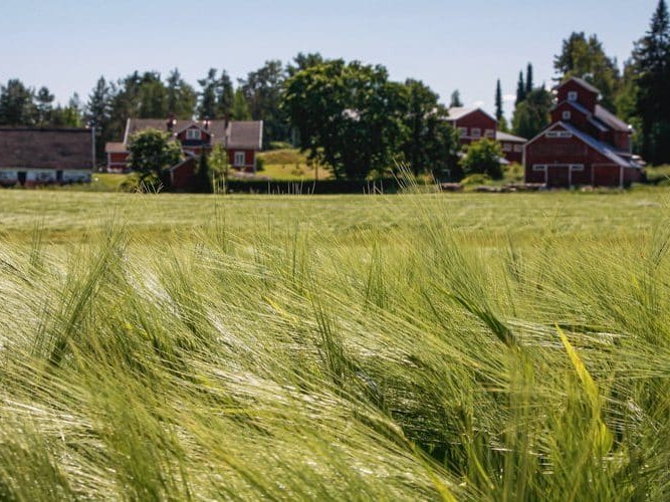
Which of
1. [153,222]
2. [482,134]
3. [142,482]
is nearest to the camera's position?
[142,482]

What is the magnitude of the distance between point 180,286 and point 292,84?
52.3 m

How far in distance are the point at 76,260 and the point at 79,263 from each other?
50mm

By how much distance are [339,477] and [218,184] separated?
5.45 ft

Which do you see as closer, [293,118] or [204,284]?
[204,284]

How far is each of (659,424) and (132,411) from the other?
0.92m

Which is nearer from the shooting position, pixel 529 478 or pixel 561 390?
pixel 529 478

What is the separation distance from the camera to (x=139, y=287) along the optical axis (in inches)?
85.3

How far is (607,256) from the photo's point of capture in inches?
91.8

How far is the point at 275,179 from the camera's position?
55358mm

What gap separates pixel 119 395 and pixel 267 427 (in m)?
0.23

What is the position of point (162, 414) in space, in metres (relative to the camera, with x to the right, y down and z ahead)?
(-0.26, 0.24, 1.21)

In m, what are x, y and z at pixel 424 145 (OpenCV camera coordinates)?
(5.85, -6.94, 53.68)

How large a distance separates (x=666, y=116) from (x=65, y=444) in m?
67.8

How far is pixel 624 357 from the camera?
1.54 meters

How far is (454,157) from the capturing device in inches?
2311

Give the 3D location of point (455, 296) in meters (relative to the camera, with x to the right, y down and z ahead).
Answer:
(0.22, 0.08, 1.49)

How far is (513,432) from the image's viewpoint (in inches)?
42.2

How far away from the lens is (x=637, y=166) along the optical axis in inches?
2076

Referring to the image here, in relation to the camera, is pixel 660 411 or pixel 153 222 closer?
pixel 660 411

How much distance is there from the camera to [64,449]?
1.24 metres

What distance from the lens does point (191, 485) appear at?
3.82 feet

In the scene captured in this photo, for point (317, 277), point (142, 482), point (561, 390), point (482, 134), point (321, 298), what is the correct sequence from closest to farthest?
point (142, 482), point (561, 390), point (321, 298), point (317, 277), point (482, 134)
